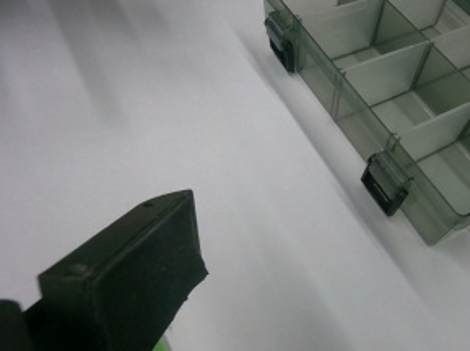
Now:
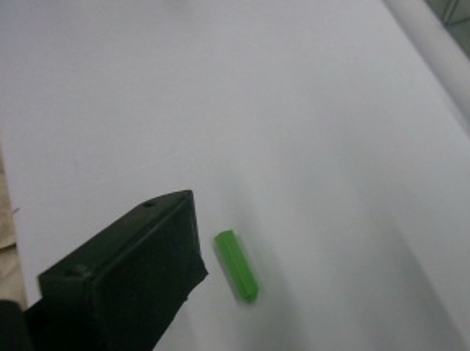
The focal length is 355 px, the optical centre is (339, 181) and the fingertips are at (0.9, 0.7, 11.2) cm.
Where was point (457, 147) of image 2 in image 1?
[342, 223]
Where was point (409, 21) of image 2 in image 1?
[305, 118]
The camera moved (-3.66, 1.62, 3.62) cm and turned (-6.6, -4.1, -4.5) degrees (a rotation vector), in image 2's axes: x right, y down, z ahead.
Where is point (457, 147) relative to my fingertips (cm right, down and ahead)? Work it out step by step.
Match in image 1: (342, 223)
Lens distortion: small
With the camera's turn undone = (342, 223) rotated by (6.6, 4.1, 4.5) degrees = (366, 183)
Disparity in x = 366 - 457 = -91 px
Pixels from centre = 366 - 339 = 27 px
Depth = (focal length × move right - pixels from centre × move ahead) / disparity = (355 × (-3.66) - 27 × 3.62) / (-91) = (-1299.3 - 97.74) / (-91) = -1397.04 / (-91) = 15.4 cm
Right of the camera = (x - centre x) × depth / focal length = (457 - 339) × 15.4 / 355 = 5.1 cm
Down from the camera = (y - centre y) × depth / focal length = (147 - 181) × 15.4 / 355 = -1.5 cm
From the fingertips = (right, down, depth) - fingertips = (5.1, -1.5, 15.4) - (0.9, 0.7, 11.2) = (4.2, -2.2, 4.2) cm
Is that point where the fingertips would close? no
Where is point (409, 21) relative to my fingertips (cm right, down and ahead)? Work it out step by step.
Match in image 1: (305, 118)
Lens distortion: small
With the camera's turn undone = (305, 118) rotated by (6.6, 4.1, 4.5) degrees = (337, 74)
Disparity in x = 337 - 409 = -72 px
Pixels from centre = 337 - 339 = -2 px
Depth = (focal length × move right - pixels from centre × move ahead) / disparity = (355 × (-3.66) - (-2) × 3.62) / (-72) = (-1299.3 - (-7.24)) / (-72) = -1292.06 / (-72) = 17.9 cm
Right of the camera = (x - centre x) × depth / focal length = (409 - 339) × 17.9 / 355 = 3.5 cm
Down from the camera = (y - centre y) × depth / focal length = (21 - 181) × 17.9 / 355 = -8.1 cm
From the fingertips = (right, down, depth) - fingertips = (3.5, -8.1, 17.9) - (0.9, 0.7, 11.2) = (2.6, -8.8, 6.7) cm
Is that point where the fingertips would close? no
